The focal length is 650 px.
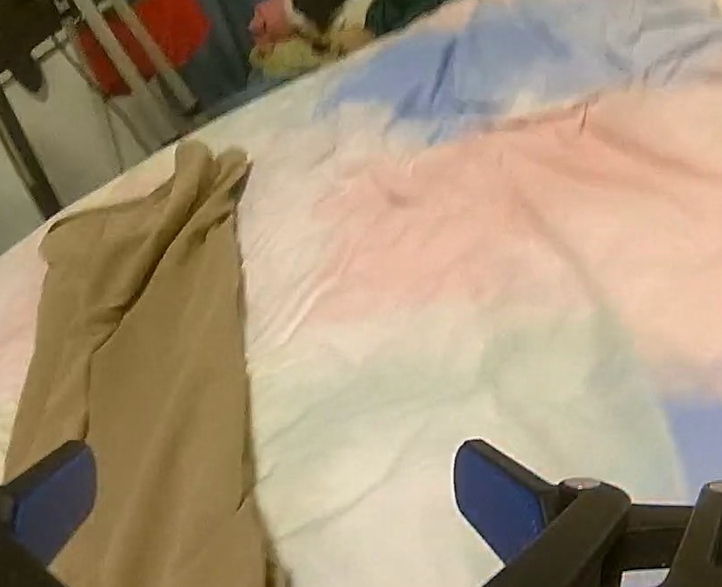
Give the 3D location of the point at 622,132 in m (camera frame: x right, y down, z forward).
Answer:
(0.190, -0.113, 0.439)

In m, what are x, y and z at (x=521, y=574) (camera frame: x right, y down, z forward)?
(0.020, 0.033, 0.073)

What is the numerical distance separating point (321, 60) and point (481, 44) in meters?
0.88

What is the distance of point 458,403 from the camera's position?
1.078 ft

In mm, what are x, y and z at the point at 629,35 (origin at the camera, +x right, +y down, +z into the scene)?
(245, -226, 525)

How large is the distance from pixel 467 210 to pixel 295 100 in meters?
0.36

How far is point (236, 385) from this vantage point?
394 millimetres

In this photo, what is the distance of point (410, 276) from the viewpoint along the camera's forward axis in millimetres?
425

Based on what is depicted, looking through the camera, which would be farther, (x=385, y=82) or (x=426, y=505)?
(x=385, y=82)

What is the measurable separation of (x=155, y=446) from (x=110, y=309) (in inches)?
8.86

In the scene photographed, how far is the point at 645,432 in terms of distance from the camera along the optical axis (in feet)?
0.86

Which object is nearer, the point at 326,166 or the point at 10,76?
the point at 326,166

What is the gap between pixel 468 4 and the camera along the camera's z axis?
28.90 inches

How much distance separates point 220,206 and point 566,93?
325 mm

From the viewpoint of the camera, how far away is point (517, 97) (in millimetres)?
529

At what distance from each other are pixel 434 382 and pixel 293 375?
0.09m

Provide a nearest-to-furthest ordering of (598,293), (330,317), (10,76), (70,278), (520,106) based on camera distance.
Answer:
(598,293) → (330,317) → (520,106) → (70,278) → (10,76)

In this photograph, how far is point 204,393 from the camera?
393mm

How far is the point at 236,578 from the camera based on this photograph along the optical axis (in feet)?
0.90

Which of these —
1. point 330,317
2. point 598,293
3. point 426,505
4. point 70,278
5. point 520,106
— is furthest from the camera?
point 70,278

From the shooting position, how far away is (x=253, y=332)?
44.8 centimetres

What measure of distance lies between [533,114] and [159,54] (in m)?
1.09

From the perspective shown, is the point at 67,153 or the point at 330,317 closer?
the point at 330,317
